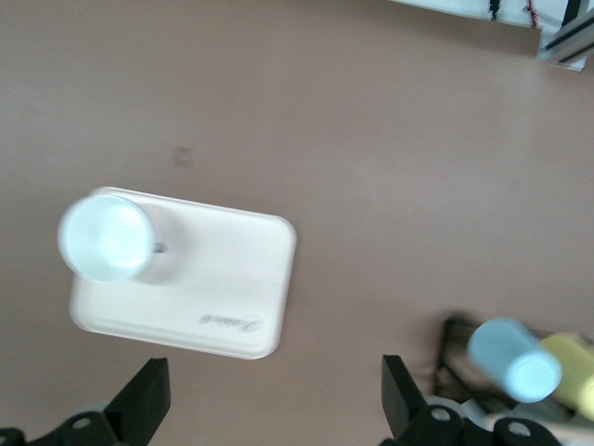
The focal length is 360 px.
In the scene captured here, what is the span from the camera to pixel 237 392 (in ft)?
1.830

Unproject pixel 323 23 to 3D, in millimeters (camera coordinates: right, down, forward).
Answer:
(34, -295, 518)

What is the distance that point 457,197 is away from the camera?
540 millimetres

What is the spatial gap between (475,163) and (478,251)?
0.132 m

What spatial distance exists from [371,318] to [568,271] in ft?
1.029

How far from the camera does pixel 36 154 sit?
526 millimetres

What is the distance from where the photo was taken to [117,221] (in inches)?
20.31

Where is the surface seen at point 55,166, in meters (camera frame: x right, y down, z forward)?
(-0.362, -0.089, 0.527)

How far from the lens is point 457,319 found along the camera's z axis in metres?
0.554

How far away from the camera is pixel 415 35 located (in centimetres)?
52.1

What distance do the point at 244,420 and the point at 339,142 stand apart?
45.3 centimetres

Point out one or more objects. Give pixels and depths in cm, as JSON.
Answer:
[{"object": "rack", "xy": [454, 347], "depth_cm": 55.3}, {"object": "light blue cup", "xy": [512, 359], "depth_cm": 41.1}]

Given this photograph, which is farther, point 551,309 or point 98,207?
point 551,309

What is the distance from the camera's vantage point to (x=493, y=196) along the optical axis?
541mm

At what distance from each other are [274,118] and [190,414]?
47.3 cm

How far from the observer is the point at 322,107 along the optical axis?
52.7 cm

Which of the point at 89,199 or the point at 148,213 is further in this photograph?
the point at 148,213
